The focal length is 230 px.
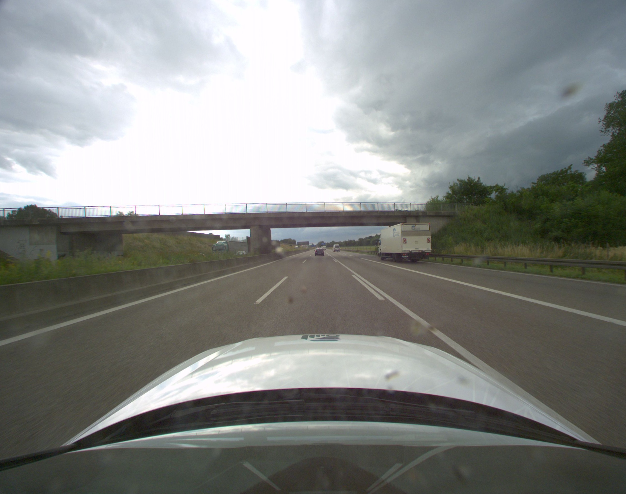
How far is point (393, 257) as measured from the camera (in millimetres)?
23004

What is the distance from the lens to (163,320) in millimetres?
5100

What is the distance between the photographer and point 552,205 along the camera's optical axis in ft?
87.8

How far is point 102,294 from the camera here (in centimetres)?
657

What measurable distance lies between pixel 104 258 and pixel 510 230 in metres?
51.4

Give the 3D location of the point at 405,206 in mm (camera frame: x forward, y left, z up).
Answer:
(32981, -12397, 5420)

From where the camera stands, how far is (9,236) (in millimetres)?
25420

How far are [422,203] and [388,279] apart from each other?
88.5 ft

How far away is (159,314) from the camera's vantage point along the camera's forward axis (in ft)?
18.5

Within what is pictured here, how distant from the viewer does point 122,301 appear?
7.13 meters

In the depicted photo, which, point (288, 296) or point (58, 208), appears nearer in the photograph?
point (288, 296)

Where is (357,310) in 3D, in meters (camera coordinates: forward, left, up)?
(5.54, -0.95, -1.52)

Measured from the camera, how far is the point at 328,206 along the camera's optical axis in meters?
31.1

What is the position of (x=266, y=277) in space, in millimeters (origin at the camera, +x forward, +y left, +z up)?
(12197, 2625, -1661)

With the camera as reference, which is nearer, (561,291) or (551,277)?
(561,291)

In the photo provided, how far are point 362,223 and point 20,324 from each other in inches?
1321

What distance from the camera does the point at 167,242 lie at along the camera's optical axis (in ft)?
173

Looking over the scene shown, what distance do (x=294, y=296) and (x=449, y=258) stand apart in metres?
21.1

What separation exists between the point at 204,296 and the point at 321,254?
3447cm

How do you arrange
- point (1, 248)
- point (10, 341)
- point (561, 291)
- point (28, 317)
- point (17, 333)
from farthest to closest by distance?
point (1, 248) → point (561, 291) → point (28, 317) → point (17, 333) → point (10, 341)

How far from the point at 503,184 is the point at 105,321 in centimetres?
4424

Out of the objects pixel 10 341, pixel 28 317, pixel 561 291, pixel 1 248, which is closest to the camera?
pixel 10 341

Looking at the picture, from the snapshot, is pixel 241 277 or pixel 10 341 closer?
pixel 10 341
